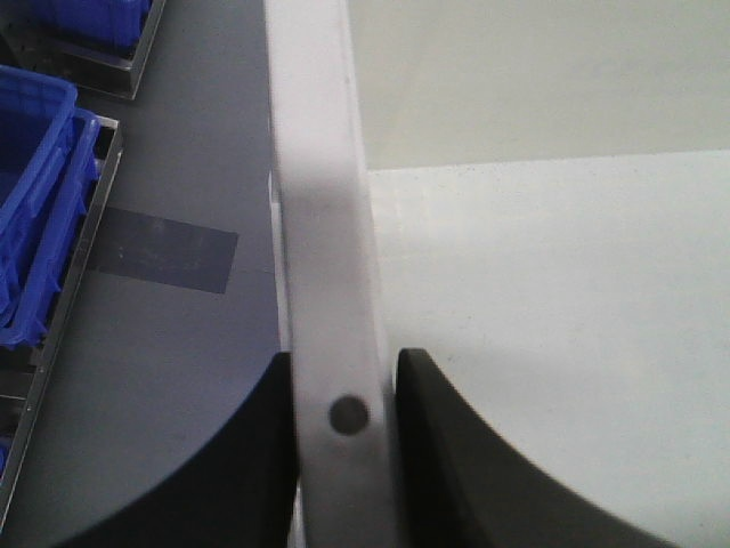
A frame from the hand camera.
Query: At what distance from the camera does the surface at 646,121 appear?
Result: Close to 12.1 in.
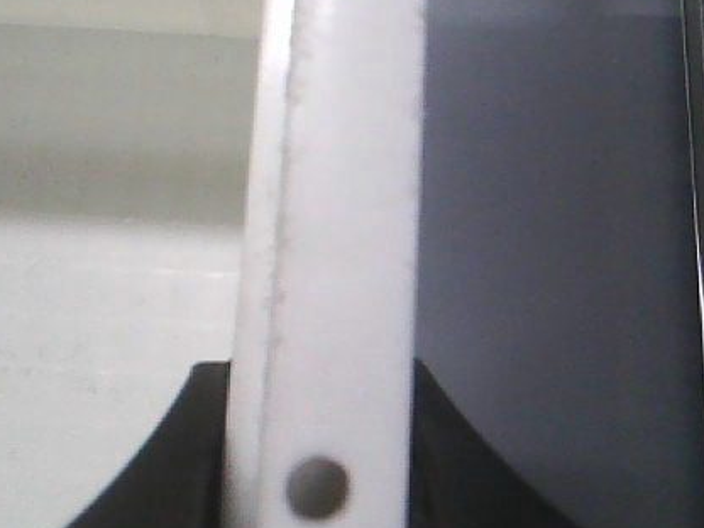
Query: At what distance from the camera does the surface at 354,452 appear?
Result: Close to 3.2 in.
